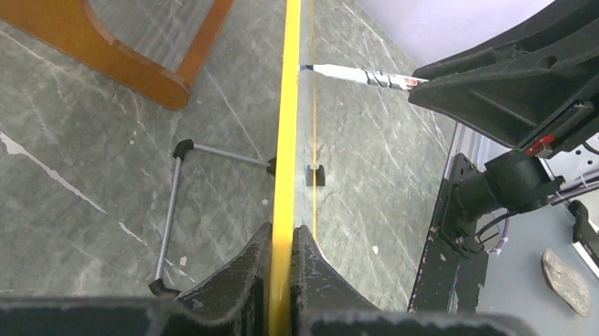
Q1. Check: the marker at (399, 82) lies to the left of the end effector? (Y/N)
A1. N

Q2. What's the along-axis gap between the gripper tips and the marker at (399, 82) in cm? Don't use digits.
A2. fourteen centimetres

